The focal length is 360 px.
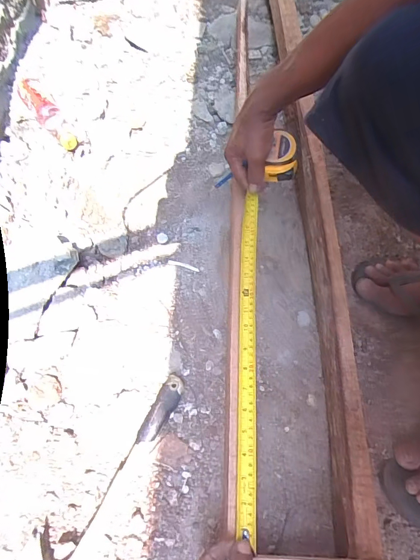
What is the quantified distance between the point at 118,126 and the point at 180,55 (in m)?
0.258

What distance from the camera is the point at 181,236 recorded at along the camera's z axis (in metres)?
0.650

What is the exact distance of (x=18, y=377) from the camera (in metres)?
0.508

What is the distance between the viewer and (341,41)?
39.4 centimetres

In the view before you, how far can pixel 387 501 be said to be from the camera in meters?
0.487

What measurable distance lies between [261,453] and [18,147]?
716 mm

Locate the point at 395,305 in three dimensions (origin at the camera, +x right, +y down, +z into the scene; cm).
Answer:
(29.6, 4.1, 58.0)

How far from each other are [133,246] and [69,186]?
194 millimetres

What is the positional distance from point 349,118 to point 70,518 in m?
0.561

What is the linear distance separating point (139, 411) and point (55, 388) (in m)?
0.124

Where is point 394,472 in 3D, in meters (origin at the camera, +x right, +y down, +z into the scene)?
(0.253, 0.264, 0.499)

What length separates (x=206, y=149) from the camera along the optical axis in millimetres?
747

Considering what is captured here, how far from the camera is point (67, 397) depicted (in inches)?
20.26

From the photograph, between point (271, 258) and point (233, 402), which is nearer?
point (233, 402)

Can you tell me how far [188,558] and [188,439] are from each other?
0.135 m

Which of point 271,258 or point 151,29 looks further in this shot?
point 151,29

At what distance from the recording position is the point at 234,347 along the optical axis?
500 mm

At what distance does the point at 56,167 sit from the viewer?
71.4 centimetres

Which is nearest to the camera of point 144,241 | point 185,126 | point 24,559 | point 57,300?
point 24,559

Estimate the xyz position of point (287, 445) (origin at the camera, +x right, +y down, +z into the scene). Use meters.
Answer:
(0.106, 0.227, 0.497)

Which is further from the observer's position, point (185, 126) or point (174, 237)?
point (185, 126)

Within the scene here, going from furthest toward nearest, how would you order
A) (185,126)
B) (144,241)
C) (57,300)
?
1. (185,126)
2. (144,241)
3. (57,300)

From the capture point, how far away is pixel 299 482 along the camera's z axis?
1.593 ft
